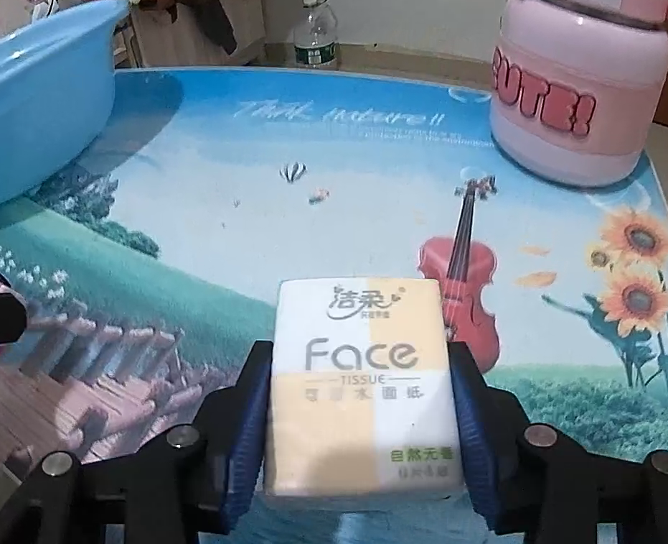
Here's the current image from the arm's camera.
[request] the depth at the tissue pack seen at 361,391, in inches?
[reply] Roughly 4 in.
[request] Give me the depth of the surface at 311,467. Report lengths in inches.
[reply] About 4 in from the camera.
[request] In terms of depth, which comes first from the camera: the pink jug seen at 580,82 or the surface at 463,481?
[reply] the surface at 463,481
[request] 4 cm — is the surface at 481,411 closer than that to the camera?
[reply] no
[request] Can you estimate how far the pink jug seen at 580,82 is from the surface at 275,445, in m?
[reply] It's about 0.20 m.
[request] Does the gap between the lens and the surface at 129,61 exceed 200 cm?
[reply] no
